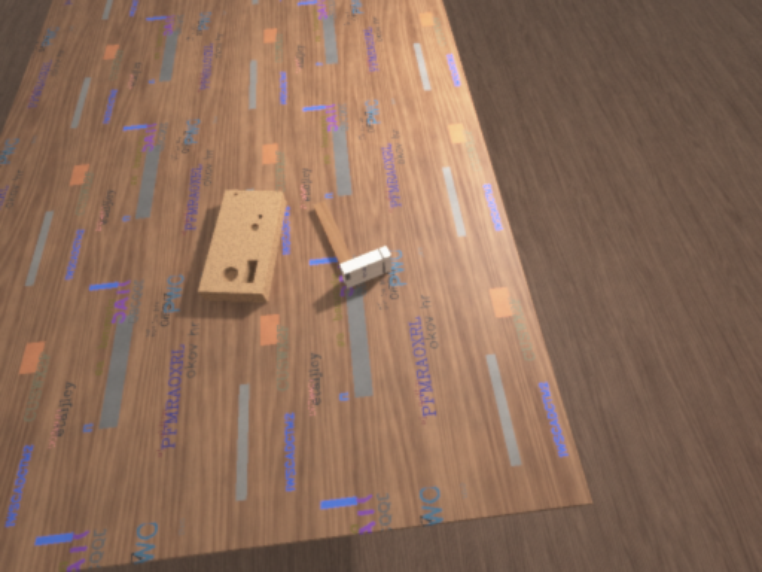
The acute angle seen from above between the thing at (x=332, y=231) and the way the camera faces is 20 deg.
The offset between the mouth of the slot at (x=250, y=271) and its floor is 3.1 centimeters.
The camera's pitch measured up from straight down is 27 deg.
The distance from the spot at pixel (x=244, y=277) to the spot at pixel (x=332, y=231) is 16.1 centimeters.
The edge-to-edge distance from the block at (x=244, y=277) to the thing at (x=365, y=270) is 11.5 centimeters.
